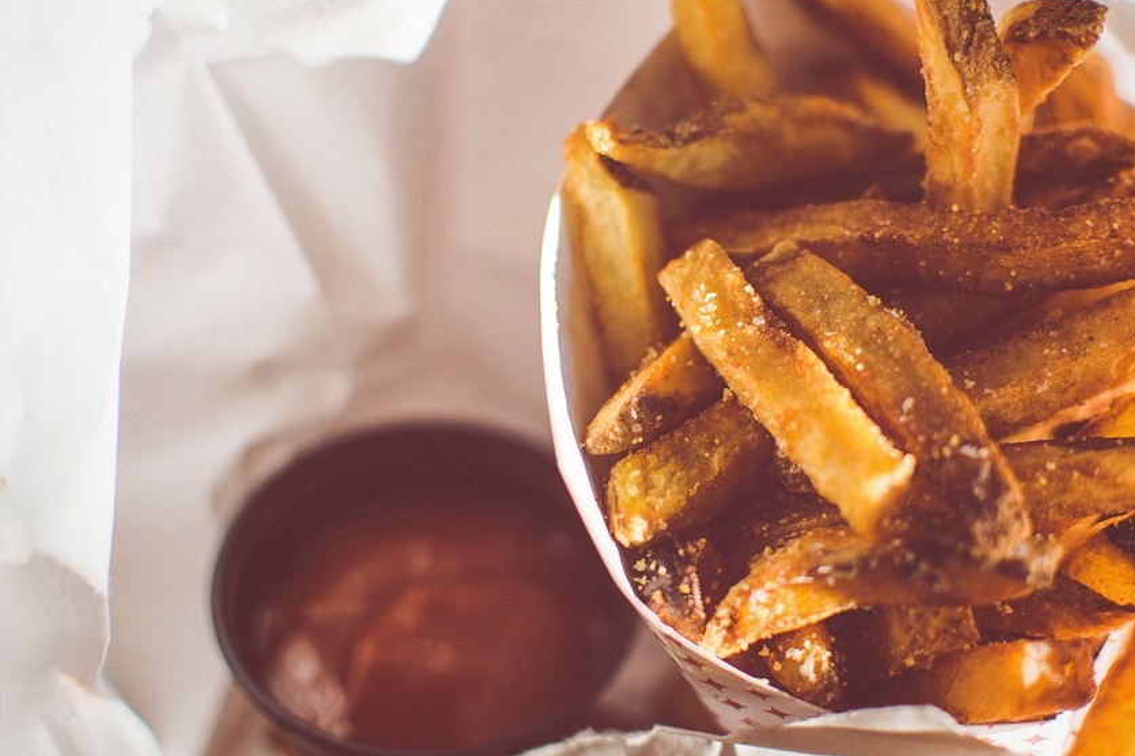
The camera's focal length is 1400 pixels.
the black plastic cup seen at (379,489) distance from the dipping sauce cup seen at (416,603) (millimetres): 24
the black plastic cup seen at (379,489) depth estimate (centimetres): 24
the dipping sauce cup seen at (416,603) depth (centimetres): 23
